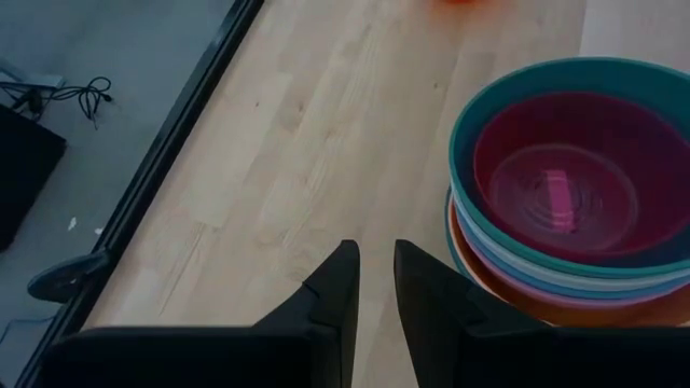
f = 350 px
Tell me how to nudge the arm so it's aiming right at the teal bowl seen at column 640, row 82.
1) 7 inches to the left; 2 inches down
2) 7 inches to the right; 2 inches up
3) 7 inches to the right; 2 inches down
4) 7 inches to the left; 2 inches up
2) 7 inches to the right; 2 inches up
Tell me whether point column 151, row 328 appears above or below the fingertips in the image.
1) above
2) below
2) below
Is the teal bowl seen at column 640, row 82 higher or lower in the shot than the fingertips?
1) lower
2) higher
2) higher
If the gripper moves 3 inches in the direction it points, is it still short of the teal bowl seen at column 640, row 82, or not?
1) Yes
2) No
1) Yes
